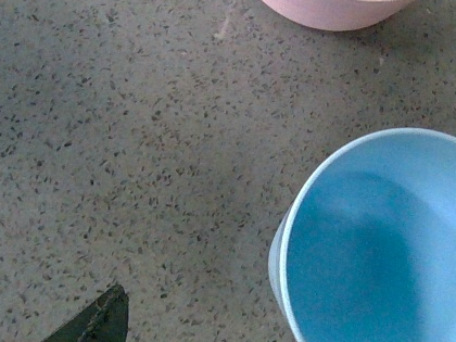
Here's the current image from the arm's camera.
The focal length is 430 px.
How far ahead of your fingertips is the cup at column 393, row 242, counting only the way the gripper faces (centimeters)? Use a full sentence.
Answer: Measured along the approach axis, the fingertips are short of the cup at column 393, row 242 by 7.7 cm.
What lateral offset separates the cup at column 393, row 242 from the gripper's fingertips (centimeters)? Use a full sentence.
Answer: To line the gripper up with the cup at column 393, row 242, it needs to move 4.5 cm to the right.
